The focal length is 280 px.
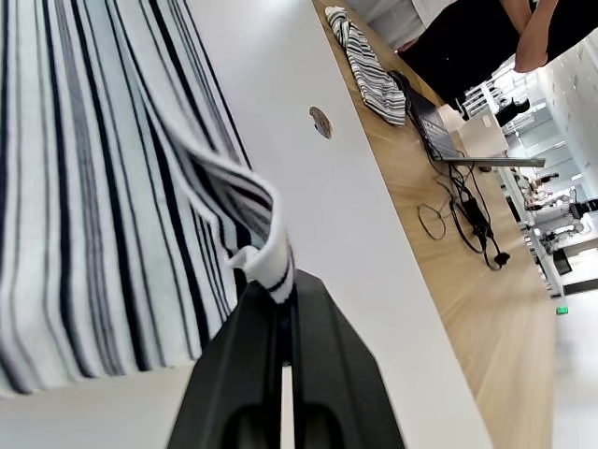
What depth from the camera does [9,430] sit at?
0.114m

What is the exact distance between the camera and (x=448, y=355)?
371mm

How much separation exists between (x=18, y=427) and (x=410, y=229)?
0.473m

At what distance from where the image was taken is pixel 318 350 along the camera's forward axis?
0.062m

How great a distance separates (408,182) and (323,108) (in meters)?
0.232

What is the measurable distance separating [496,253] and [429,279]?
1.447 ft

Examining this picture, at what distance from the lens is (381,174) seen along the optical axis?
466 mm

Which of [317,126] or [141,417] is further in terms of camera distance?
[317,126]

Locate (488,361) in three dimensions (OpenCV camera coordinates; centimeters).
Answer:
(29.8, 18.0, 44.2)

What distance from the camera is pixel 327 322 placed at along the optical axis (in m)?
0.067

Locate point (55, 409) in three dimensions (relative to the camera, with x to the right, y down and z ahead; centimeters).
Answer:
(-11.1, 7.5, 12.8)

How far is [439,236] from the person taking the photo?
542mm

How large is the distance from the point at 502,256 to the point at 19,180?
89.3 cm

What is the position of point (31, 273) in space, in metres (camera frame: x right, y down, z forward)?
(-0.125, 0.013, 0.133)

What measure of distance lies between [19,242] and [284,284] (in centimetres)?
14.2

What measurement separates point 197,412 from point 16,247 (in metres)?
0.141

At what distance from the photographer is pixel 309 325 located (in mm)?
65

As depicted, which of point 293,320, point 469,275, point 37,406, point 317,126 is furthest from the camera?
point 469,275

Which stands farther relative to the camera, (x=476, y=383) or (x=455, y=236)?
(x=455, y=236)

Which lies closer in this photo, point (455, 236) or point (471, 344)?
point (471, 344)

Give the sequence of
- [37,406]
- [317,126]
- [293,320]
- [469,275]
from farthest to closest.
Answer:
[469,275] → [317,126] → [37,406] → [293,320]

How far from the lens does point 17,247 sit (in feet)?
0.435

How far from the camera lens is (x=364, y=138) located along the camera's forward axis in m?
0.470
